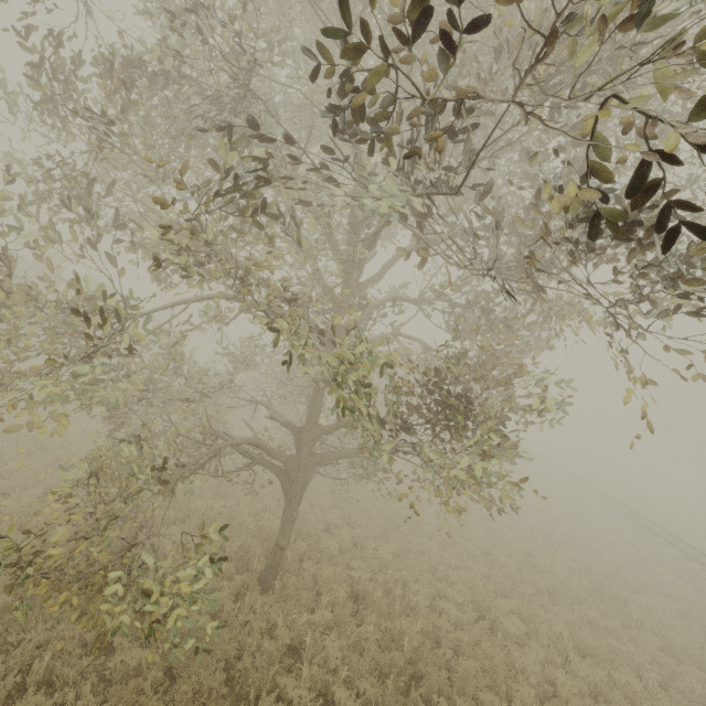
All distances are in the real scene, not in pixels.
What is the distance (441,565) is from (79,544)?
1099 cm

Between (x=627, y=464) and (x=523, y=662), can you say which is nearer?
(x=523, y=662)

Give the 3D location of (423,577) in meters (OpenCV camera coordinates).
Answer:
(2.17, 6.94, 10.91)

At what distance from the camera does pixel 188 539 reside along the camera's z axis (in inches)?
368

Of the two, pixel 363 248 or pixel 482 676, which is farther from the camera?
pixel 482 676

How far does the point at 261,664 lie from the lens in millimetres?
6355

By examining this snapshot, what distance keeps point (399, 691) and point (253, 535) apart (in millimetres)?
5686

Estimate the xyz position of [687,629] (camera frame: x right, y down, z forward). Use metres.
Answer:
(11.43, 9.44, 12.05)

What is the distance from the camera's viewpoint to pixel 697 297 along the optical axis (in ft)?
9.63

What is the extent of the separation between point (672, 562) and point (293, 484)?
67.9 ft

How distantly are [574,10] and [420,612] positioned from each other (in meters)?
11.7

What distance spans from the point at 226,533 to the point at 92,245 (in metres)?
8.13

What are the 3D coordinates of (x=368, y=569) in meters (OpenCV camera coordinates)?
(0.47, 6.32, 10.30)

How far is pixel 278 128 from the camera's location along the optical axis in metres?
3.93

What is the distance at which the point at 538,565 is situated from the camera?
543 inches

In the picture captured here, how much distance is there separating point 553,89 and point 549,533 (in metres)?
18.3

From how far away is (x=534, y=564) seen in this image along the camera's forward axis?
14016 mm

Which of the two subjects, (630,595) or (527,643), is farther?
(630,595)

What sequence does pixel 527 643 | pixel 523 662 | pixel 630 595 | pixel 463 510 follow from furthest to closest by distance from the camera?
pixel 630 595 → pixel 527 643 → pixel 523 662 → pixel 463 510

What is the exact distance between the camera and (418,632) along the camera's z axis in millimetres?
8344

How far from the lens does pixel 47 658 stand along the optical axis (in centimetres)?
566

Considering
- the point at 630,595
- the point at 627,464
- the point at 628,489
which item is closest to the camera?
the point at 630,595
